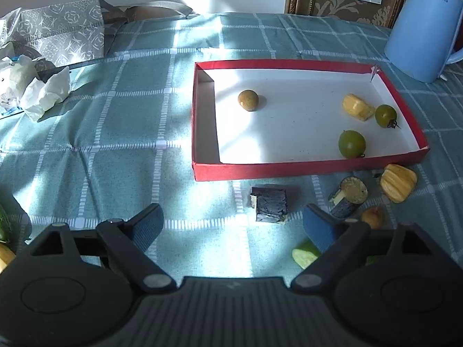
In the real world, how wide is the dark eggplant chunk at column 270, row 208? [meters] 0.034 m
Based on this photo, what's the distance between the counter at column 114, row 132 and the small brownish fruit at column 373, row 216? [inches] 12.9 in
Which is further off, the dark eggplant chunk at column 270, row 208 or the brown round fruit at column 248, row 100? The brown round fruit
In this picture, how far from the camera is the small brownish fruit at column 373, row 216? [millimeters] 233 mm
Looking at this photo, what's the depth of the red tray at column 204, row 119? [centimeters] 33.4 cm
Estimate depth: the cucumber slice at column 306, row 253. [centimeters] 20.7 cm
